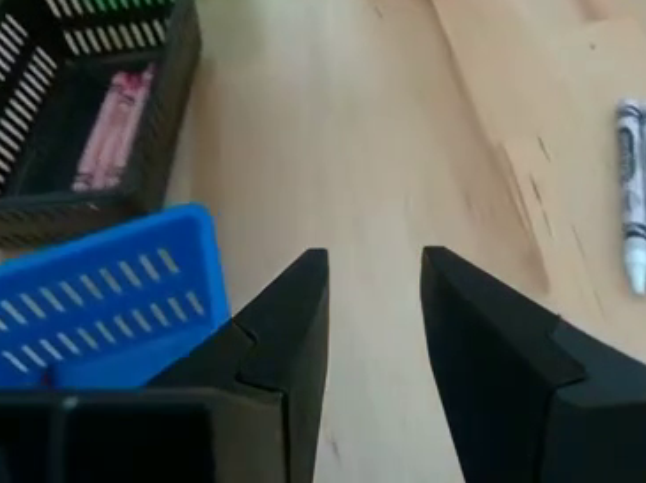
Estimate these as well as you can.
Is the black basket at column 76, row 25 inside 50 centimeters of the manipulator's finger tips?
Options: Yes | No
Yes
